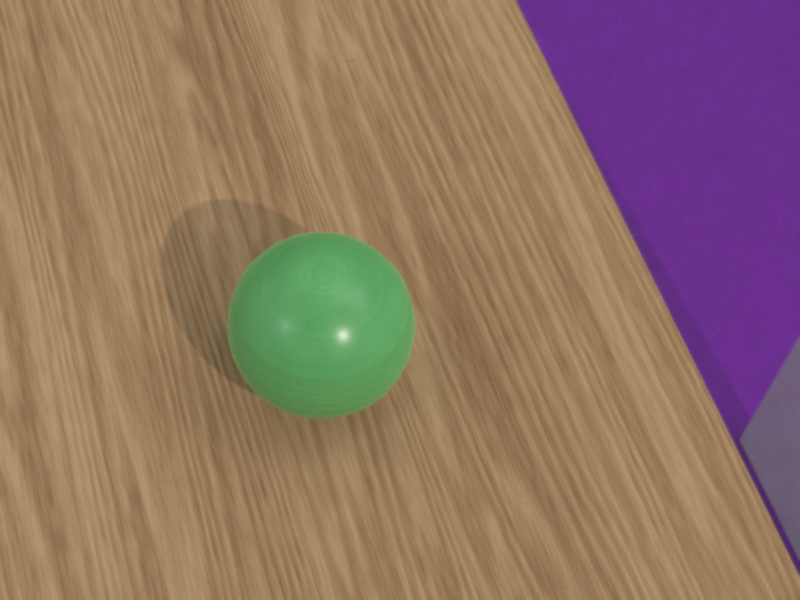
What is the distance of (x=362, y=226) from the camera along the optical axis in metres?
0.491

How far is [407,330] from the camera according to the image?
424mm

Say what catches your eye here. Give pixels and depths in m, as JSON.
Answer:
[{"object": "ball", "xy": [321, 325], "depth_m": 0.407}]

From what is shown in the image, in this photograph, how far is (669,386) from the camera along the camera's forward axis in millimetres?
465

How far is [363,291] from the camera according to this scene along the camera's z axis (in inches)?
16.23

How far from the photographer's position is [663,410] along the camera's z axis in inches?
18.09

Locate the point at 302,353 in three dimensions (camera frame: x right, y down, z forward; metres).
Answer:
(-0.028, 0.015, 0.408)

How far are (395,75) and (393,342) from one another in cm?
14.6

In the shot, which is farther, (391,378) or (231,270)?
(231,270)

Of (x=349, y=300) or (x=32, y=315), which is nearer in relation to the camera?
(x=349, y=300)

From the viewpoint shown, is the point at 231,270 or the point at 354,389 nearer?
the point at 354,389

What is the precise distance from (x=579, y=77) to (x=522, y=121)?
0.988 m

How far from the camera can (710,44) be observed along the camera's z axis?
1.522 meters

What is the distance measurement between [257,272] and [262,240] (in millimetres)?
67

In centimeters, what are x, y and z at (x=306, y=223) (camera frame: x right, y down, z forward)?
(-3.2, -2.6, 49.0)

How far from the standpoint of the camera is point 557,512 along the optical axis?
17.24 inches

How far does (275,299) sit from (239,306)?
15 mm

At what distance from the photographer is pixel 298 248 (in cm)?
41.9
